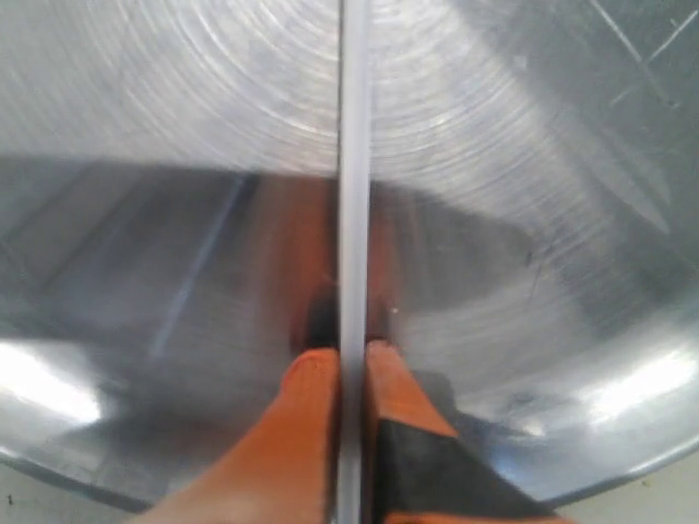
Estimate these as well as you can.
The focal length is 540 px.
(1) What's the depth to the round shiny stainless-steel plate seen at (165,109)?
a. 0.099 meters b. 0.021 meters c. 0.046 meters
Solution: a
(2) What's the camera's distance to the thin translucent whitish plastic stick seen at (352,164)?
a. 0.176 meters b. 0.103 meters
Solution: b
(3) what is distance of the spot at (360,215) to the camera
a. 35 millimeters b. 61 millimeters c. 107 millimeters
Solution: c
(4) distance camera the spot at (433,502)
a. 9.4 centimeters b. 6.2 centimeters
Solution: b
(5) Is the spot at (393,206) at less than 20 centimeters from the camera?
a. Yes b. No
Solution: a
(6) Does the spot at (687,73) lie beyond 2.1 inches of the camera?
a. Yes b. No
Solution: a
